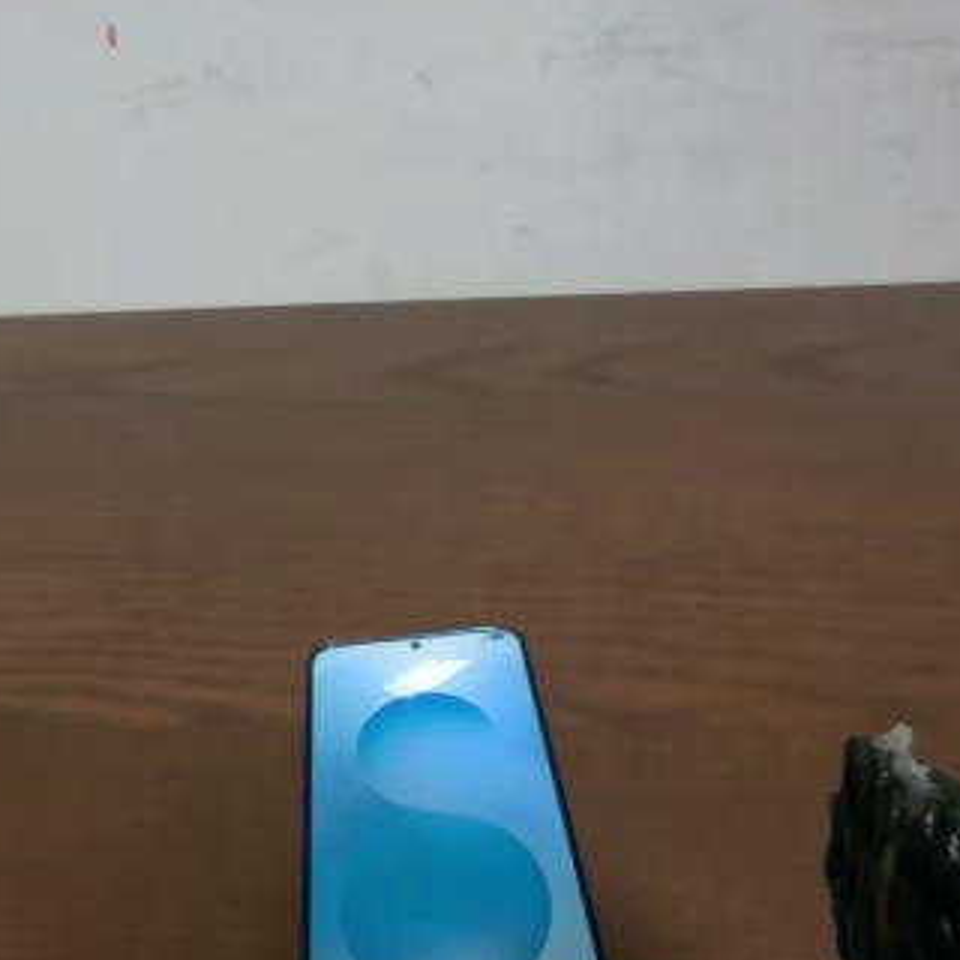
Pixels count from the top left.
**Question:** How far apart are the fingertips and the phone at x=448, y=904?
**Answer:** 0.172 metres

